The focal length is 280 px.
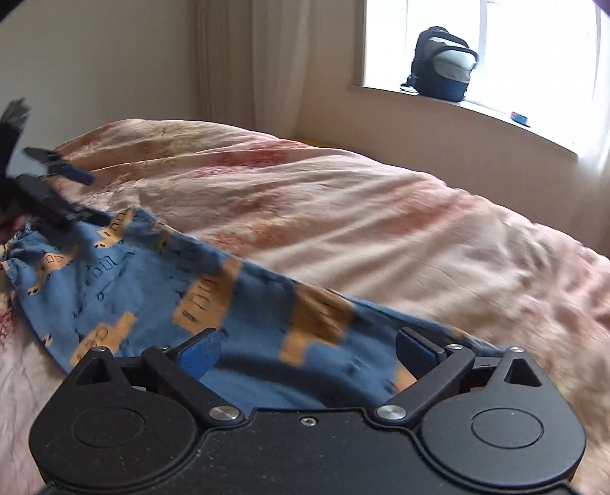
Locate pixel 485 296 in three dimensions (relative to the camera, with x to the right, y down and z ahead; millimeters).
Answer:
(156, 30, 217)

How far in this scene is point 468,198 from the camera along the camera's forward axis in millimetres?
327

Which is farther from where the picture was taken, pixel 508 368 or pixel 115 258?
pixel 115 258

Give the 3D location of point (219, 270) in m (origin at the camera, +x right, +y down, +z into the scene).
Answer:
(-0.076, 0.007, 0.241)

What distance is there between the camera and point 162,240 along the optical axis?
0.935ft

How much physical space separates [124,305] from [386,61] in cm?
185.7

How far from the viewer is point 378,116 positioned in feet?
4.59

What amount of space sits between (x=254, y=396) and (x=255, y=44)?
1991 mm

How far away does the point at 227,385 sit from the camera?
174mm

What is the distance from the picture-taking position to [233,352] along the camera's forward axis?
0.19 m

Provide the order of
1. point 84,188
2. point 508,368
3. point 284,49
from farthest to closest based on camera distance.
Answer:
point 284,49 > point 84,188 > point 508,368

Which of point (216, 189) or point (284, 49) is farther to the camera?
point (284, 49)

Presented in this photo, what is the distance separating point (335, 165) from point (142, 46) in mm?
2083

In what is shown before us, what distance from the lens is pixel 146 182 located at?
15.59 inches

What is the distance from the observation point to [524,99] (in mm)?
1250

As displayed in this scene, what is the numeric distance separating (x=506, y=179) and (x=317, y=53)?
1.26 meters

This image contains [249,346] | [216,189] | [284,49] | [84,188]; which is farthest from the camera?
[284,49]

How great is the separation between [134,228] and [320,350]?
27.7cm

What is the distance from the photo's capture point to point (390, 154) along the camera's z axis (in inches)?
57.93

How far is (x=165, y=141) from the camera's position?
18.37 inches

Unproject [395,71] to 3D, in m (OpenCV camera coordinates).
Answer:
(0.551, -1.200, 1.444)

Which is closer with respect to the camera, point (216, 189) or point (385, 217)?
point (385, 217)

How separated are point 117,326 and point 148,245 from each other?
0.11 m
